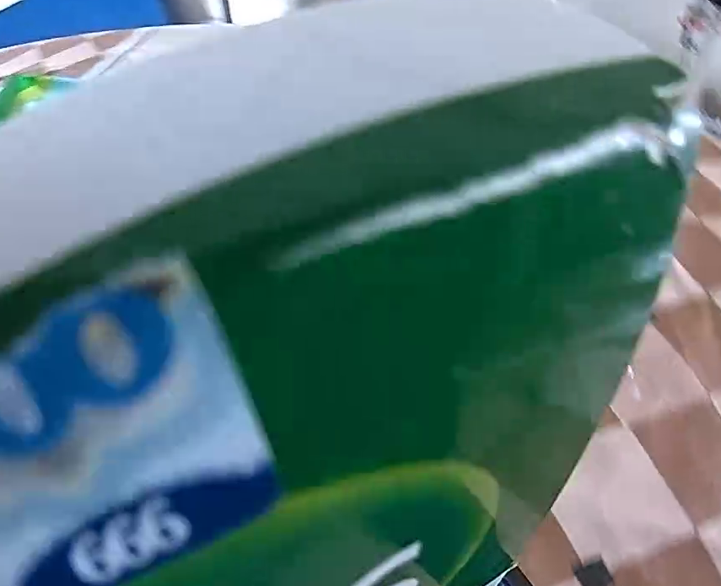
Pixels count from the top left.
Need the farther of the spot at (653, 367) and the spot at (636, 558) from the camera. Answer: spot at (653, 367)
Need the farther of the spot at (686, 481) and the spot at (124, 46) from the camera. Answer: spot at (124, 46)
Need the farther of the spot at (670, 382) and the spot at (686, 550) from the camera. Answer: spot at (670, 382)
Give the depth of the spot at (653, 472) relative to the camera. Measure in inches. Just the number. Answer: 7.1
